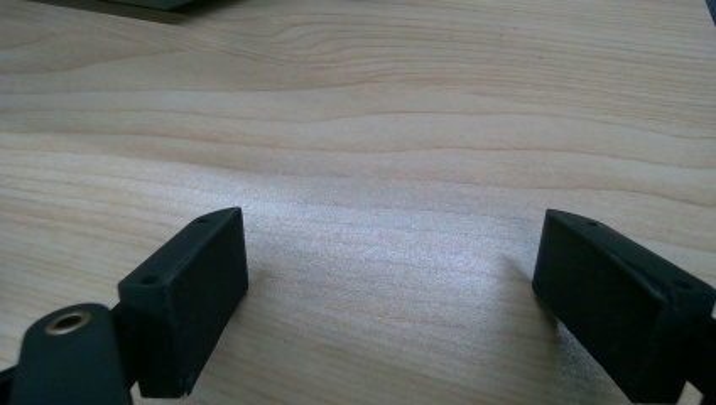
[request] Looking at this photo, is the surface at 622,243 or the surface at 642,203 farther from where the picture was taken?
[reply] the surface at 642,203
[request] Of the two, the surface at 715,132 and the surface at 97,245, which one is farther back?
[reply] the surface at 715,132
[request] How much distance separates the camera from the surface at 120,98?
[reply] 17.7 cm
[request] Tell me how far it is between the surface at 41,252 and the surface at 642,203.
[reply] 23.8 cm
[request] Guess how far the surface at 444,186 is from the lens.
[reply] 15.4 cm
